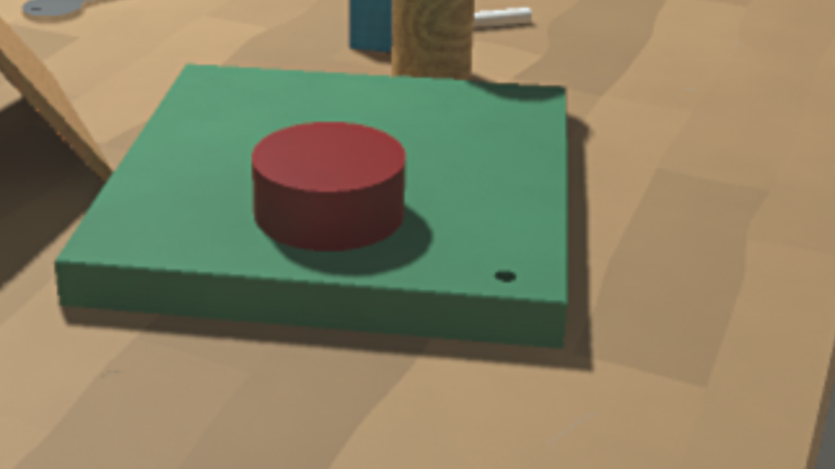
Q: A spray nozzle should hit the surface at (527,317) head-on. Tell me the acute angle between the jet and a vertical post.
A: 90 degrees.
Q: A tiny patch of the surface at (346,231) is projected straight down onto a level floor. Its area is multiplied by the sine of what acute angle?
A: 0 degrees.
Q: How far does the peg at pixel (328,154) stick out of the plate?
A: 19 millimetres.
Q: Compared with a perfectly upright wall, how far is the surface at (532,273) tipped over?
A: 90 degrees.
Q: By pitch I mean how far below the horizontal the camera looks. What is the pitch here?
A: 30 degrees.
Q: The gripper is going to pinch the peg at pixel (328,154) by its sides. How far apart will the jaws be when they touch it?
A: 44 millimetres.
